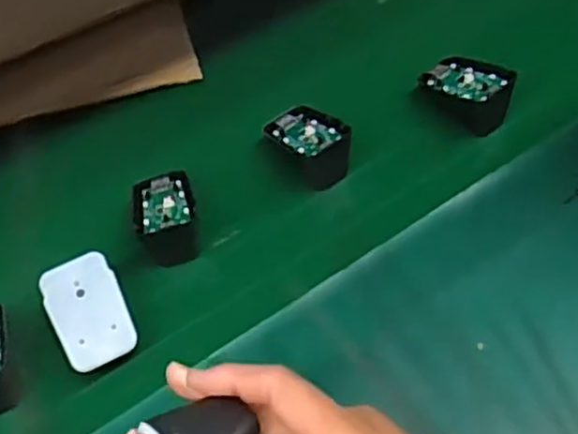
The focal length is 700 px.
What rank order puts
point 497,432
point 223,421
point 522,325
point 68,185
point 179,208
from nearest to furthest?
1. point 223,421
2. point 497,432
3. point 522,325
4. point 179,208
5. point 68,185

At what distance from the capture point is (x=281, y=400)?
0.30m

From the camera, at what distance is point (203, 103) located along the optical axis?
1.890 ft

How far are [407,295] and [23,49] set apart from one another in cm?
41.0

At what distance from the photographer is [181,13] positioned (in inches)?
25.02

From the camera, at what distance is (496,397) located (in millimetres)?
400

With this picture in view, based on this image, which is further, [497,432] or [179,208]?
[179,208]

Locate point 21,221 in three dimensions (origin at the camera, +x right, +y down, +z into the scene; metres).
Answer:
(-0.206, 0.004, 0.530)

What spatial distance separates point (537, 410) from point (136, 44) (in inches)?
17.33

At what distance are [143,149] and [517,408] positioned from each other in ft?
1.09

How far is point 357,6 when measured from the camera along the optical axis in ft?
2.04

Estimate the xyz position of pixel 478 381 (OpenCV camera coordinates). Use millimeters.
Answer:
(109, 95, 407)

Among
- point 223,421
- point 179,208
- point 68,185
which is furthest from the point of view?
point 68,185

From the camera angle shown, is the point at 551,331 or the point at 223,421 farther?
the point at 551,331

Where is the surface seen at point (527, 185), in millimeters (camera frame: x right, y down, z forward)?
(163, -22, 478)

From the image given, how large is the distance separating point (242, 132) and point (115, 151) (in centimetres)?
10.4

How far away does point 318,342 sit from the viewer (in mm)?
427

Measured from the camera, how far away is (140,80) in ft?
1.97

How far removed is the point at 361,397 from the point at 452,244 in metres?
0.12

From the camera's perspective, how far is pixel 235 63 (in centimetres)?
59.3

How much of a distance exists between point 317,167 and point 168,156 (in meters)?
0.12

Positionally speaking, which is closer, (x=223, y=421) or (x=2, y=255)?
(x=223, y=421)

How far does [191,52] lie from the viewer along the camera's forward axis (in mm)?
611
